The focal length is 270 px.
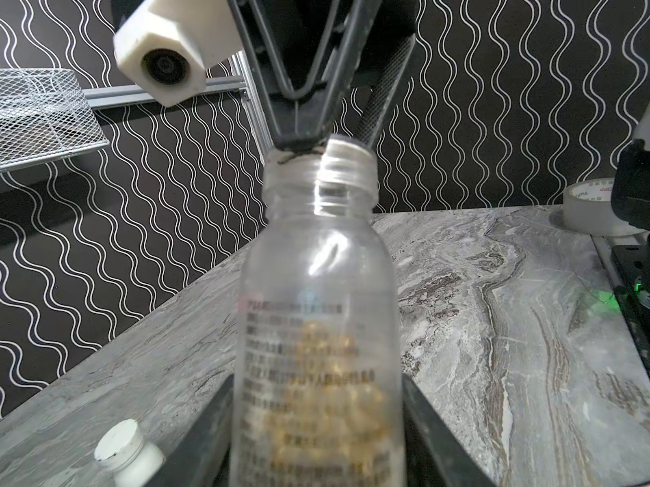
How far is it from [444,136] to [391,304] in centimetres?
59.4

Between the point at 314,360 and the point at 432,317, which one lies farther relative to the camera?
the point at 432,317

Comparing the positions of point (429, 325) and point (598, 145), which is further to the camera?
point (598, 145)

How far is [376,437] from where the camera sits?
7.0cm

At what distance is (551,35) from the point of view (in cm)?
41.9

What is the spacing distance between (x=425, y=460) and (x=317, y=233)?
0.062 metres

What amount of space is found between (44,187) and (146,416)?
1.387ft

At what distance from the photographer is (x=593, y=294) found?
0.310 m

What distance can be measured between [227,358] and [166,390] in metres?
0.082

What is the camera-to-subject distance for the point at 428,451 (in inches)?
2.82

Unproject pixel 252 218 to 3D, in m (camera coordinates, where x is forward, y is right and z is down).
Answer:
(0.828, -0.223, -0.075)

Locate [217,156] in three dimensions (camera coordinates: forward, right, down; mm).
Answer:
(735, -296, -225)

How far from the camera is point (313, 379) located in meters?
0.066

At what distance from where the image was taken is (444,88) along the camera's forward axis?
52.9cm

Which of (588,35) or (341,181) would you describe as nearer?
(341,181)

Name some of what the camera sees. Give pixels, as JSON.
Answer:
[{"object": "clear cylindrical bottle", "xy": [319, 295]}]

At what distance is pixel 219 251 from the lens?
73.9 centimetres

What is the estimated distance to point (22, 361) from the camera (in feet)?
1.484
